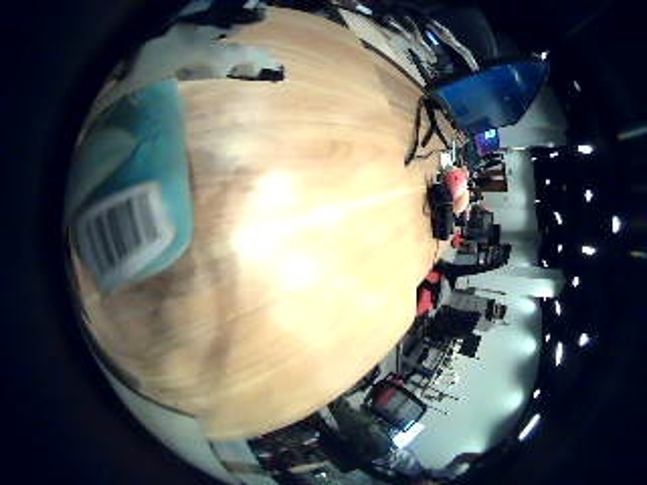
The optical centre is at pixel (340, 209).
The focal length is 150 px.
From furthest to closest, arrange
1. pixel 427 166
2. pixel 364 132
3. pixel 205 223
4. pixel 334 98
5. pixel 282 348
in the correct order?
pixel 427 166, pixel 364 132, pixel 334 98, pixel 282 348, pixel 205 223

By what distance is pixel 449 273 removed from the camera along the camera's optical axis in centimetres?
82.2

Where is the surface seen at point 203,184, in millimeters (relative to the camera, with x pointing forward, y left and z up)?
(90, 103, 29)

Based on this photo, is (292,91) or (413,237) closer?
(292,91)

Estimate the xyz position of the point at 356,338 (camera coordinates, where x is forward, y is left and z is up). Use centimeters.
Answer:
(19.2, -3.0, -17.7)

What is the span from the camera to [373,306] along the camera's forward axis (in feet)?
0.69

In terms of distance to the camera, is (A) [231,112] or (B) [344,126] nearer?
(A) [231,112]

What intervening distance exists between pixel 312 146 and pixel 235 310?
0.17 meters

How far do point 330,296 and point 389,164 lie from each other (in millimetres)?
212

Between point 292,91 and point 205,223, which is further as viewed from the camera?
point 292,91

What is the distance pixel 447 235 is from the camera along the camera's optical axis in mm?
428

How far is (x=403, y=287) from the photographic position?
0.27 m

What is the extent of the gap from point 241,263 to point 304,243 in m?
0.06

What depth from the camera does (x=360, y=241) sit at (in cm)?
19.0

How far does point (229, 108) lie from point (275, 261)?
14.7cm

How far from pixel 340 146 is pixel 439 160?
0.61 metres

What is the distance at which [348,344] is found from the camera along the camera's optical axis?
0.18m

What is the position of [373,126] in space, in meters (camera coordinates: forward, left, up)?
(0.206, -0.056, 0.149)

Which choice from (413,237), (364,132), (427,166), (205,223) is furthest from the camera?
(427,166)

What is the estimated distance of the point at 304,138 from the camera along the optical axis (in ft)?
0.46

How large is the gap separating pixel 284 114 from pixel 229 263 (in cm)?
14.7

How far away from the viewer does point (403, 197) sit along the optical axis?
0.25 meters

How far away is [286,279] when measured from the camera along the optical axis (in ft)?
0.43
